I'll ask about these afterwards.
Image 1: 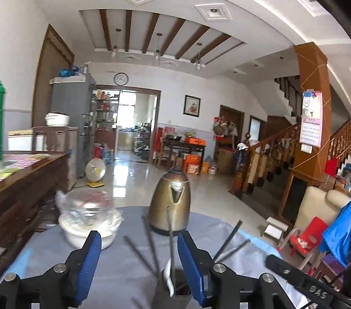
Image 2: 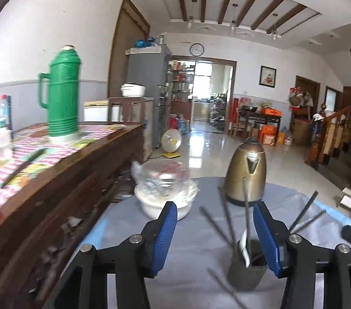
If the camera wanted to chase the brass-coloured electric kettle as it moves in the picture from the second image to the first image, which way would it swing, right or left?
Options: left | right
left
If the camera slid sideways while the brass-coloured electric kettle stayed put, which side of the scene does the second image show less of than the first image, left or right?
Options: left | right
right
